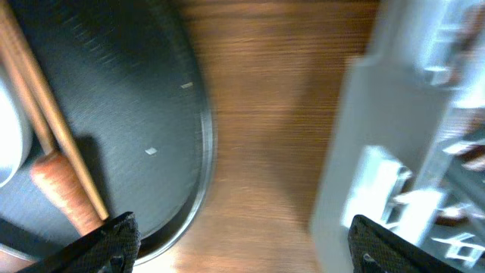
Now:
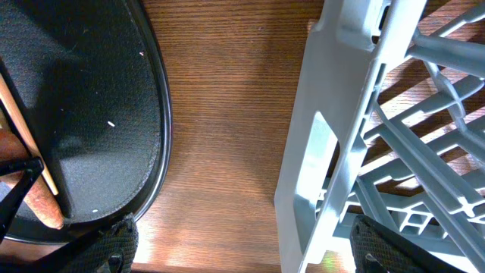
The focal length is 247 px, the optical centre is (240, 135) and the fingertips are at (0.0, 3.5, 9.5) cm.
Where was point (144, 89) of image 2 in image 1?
[185, 118]
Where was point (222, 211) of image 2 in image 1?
[255, 238]
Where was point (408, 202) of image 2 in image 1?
[453, 233]
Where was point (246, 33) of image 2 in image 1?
[289, 66]
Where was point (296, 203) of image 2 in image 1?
[343, 234]
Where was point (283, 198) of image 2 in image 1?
[323, 227]
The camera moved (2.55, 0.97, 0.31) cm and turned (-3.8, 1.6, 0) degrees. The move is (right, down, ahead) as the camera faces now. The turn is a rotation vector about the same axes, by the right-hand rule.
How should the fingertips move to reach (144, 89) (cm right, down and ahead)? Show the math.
Same point in image 1: (185, 118)
Lens distortion: small
Without the rotation = (185, 118) rotated by (3.8, -1.6, 0) degrees = (177, 101)
Shift in x = 177 − 144 = 33 px
Pixels from centre = 177 − 240 = -63 px
Depth = (focal length × move right − pixels from centre × move ahead) ÷ shift = (247 × 2.55 − (-63) × 0.31) ÷ 33 = (629.85 − (-19.53)) ÷ 33 = 649.38 ÷ 33 = 19.7 cm
Right of the camera = (x − centre x) × depth ÷ focal length = (144 − 240) × 19.7 ÷ 247 = -7.7 cm
Down from the camera = (y − centre y) × depth ÷ focal length = (89 − 135) × 19.7 ÷ 247 = -3.7 cm
Offset = (right, down, depth) − fingertips = (-7.7, -3.7, 19.7) − (0.0, 3.5, 9.5) = (-7.7, -7.2, 10.2) cm
Between the fingers? no
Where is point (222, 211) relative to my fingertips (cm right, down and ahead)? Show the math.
Same point in image 1: (255, 238)
Lens distortion: small
Without the rotation = (255, 238) rotated by (3.8, -1.6, 0) degrees = (248, 219)
Shift in x = 248 − 222 = 26 px
Pixels from centre = 248 − 240 = 8 px
Depth = (focal length × move right − pixels from centre × move ahead) ÷ shift = (247 × 2.55 − 8 × 0.31) ÷ 26 = (629.85 − 2.48) ÷ 26 = 627.37 ÷ 26 = 24.1 cm
Right of the camera = (x − centre x) × depth ÷ focal length = (222 − 240) × 24.1 ÷ 247 = -1.8 cm
Down from the camera = (y − centre y) × depth ÷ focal length = (211 − 135) × 24.1 ÷ 247 = 7.4 cm
Offset = (right, down, depth) − fingertips = (-1.8, 7.4, 24.1) − (0.0, 3.5, 9.5) = (-1.8, 3.9, 14.6) cm
Between the fingers? no
